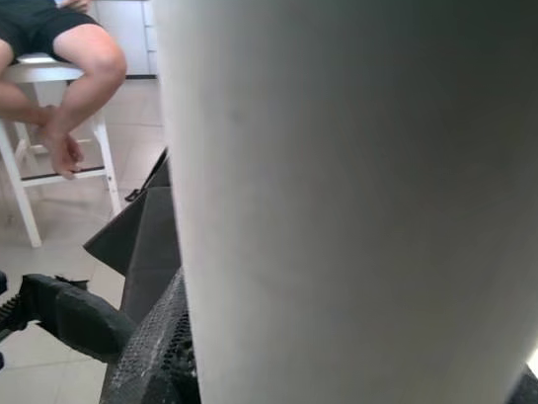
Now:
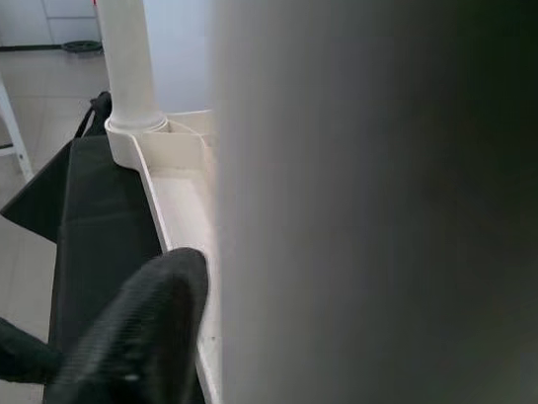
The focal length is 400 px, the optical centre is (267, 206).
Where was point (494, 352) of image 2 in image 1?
out of view
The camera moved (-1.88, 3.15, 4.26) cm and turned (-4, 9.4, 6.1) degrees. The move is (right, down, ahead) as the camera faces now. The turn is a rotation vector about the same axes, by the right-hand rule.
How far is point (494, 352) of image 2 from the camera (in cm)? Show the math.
In image 1: out of view, so can't triangulate
Depth by eye ≈ 7.6 cm
